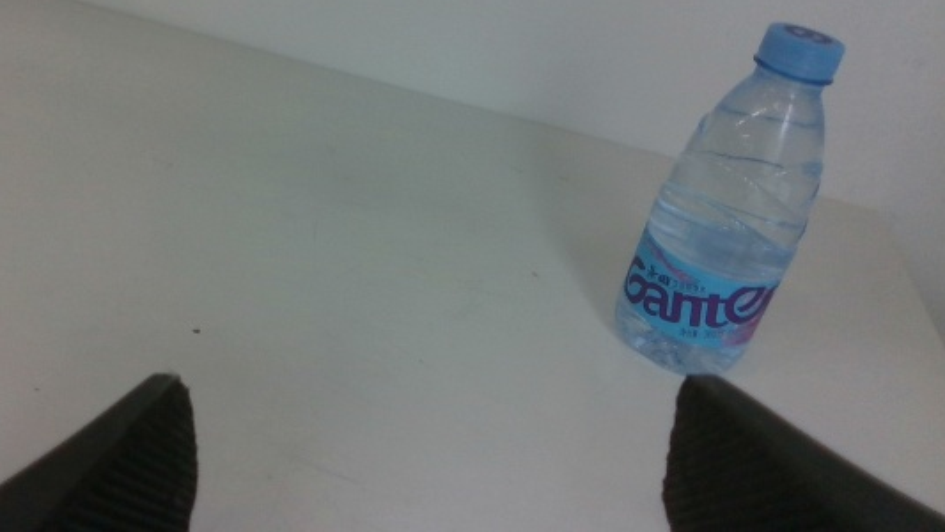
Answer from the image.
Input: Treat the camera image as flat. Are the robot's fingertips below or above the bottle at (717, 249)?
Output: below
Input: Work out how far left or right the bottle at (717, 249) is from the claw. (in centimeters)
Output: 13 centimeters to the right
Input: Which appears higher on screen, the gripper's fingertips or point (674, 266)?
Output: point (674, 266)
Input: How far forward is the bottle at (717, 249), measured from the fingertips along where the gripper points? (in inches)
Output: 9 inches
